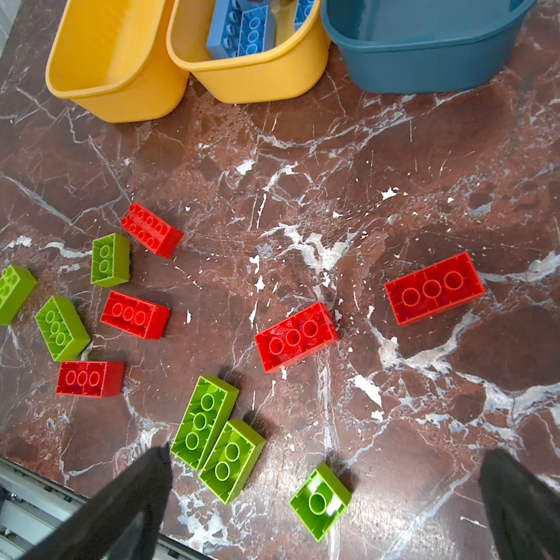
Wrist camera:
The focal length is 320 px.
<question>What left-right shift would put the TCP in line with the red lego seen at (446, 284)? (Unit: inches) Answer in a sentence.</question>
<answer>The side-to-side move that centers the gripper on the red lego seen at (446, 284) is 3.7 inches right.</answer>
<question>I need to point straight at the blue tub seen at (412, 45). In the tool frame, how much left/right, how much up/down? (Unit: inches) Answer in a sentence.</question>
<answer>To center the blue tub seen at (412, 45) on the tool axis, the gripper moves 2.8 inches right and 5.1 inches up.</answer>
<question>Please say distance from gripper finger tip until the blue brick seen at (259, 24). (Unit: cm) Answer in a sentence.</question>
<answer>The gap from the gripper tips to the blue brick seen at (259, 24) is around 39.3 centimeters.</answer>
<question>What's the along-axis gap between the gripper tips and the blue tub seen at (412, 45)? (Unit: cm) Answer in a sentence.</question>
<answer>The fingertips would draw even with the blue tub seen at (412, 45) after a forward move of 21.7 centimeters.</answer>
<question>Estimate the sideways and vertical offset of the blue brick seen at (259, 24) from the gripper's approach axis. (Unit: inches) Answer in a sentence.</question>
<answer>To line the gripper up with the blue brick seen at (259, 24) in its own frame, it should move 2.3 inches left and 6.5 inches up.</answer>
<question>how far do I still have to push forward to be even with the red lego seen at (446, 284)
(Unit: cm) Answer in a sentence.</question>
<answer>The along-axis distance from the fingertips to the red lego seen at (446, 284) works out to 14.3 centimeters.</answer>
